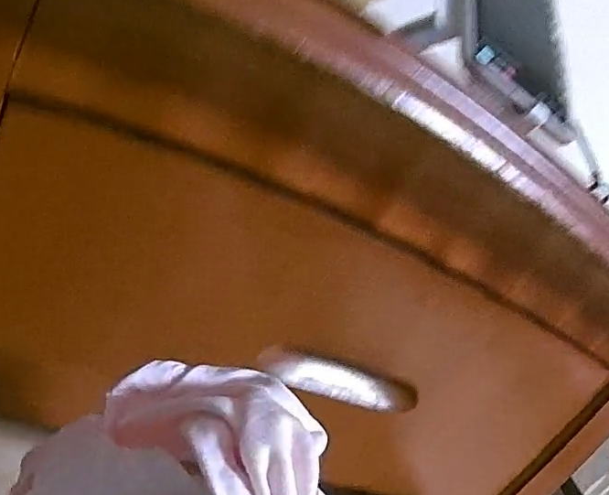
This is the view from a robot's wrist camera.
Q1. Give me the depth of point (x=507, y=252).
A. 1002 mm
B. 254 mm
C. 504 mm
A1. B. 254 mm

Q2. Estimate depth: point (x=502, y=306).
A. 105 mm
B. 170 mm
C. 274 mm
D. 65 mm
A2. C. 274 mm

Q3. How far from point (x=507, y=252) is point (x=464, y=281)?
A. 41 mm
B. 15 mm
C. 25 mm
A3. C. 25 mm

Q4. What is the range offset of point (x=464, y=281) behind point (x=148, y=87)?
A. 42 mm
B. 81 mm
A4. B. 81 mm

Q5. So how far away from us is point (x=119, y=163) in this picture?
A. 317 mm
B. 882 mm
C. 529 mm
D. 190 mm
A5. D. 190 mm

